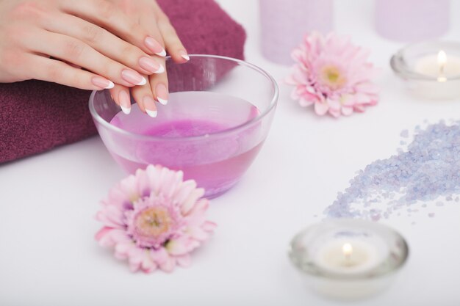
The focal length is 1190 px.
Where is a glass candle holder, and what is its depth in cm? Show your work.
Pixel: (347, 257)
Opposite edges: (290, 257), (406, 257)
Size in the image = 406 - 290 = 116 px
True size ≈ 8.0 cm
Depth = focal length · true size / size in the image = 1190 · 8.0 / 116 = 82.1 cm
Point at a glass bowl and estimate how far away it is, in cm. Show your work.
Pixel: (195, 122)
Opposite edges: (103, 141), (275, 105)
Size in the image = √((275 - 103)² + (141 - 105)²) = 176 px
True size ≈ 14.1 cm
Depth = focal length · true size / size in the image = 1190 · 14.1 / 176 = 95.3 cm
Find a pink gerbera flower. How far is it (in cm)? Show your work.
Pixel: (154, 219)
Opposite edges: (95, 235), (206, 209)
Size in the image = √((206 - 95)² + (235 - 209)²) = 114 px
True size ≈ 8.1 cm
Depth = focal length · true size / size in the image = 1190 · 8.1 / 114 = 84.6 cm
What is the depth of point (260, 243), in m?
0.879
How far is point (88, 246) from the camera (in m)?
0.885
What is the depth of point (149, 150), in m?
0.887
